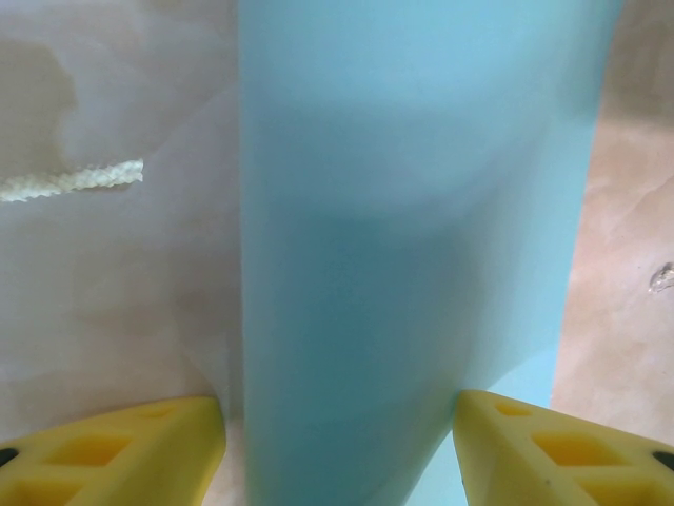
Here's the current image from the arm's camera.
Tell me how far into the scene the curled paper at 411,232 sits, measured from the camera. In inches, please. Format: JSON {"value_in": 3}
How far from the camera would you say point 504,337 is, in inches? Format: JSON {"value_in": 4}
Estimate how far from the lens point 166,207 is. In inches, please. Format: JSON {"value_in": 3}
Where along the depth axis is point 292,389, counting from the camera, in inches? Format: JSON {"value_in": 3}
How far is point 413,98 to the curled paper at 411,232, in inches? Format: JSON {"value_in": 1}
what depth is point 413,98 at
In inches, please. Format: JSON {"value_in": 3}
